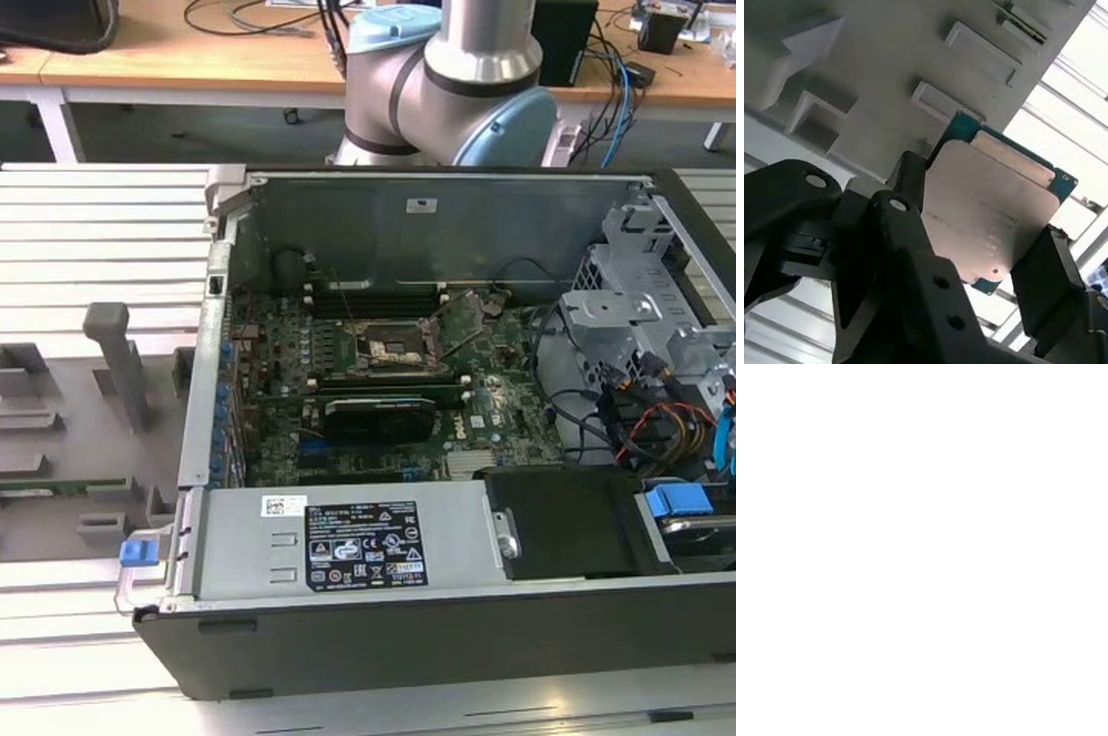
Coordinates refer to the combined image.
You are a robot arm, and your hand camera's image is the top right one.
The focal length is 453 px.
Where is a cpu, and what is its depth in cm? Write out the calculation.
Position in the image: (987, 194)
Opposite edges: (925, 173), (1035, 239)
Span in the image = √((1035 − 925)² + (239 − 173)²) = 128 px
Actual span ≈ 4.2 cm
Depth = focal length × actual span / span in the image = 453 × 4.2 / 128 = 14.9 cm
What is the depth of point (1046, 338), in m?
0.123
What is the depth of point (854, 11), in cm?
31.2
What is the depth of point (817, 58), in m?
0.327
